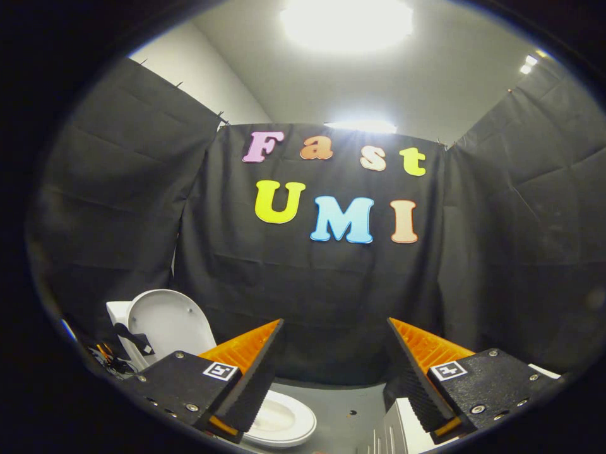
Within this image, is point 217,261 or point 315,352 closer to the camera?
point 315,352

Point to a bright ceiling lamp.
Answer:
(345,22)

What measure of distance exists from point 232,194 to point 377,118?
2388 millimetres

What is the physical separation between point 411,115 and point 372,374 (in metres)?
3.225

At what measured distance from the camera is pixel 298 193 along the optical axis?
4.174ft

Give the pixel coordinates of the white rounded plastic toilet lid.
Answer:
(168,325)

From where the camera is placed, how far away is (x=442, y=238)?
37.62 inches

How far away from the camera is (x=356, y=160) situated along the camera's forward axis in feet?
4.233

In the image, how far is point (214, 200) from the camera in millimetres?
1263

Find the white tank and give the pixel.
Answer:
[117,312]

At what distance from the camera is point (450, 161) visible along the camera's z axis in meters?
1.089

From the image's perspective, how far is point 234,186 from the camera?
1.305 meters

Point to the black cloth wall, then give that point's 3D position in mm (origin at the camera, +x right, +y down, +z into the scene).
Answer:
[323,302], at (99, 473, 1051)

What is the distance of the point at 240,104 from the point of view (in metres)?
2.042

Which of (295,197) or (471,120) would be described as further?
(471,120)

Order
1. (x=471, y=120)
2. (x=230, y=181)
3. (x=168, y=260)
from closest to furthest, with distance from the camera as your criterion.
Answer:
1. (x=168, y=260)
2. (x=230, y=181)
3. (x=471, y=120)

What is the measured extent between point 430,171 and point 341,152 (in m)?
0.638

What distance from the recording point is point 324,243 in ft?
3.783

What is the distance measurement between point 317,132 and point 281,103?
1.692 meters

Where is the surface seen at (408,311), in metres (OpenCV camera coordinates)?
(0.562, 0.539, 0.945)

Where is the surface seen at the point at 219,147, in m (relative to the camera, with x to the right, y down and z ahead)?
(-0.670, -0.689, 1.397)
